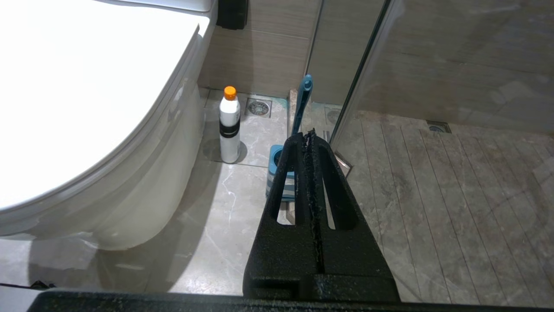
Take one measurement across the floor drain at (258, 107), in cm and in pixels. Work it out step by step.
Physical span ≈ 9.6 cm
Edges: (246, 106), (270, 109)
Apparent span = √((270 - 246)² + (109 - 106)²) = 24 px
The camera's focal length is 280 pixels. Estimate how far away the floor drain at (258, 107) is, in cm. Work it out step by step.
Depth = focal length × physical span / apparent span = 280 × 9.6 / 24 = 112.0 cm
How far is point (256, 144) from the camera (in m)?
1.01
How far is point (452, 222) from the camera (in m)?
0.85
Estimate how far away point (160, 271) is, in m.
0.69
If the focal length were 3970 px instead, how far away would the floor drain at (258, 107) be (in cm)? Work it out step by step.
Depth = focal length × physical span / apparent span = 3970 × 9.6 / 24 = 1588.0 cm
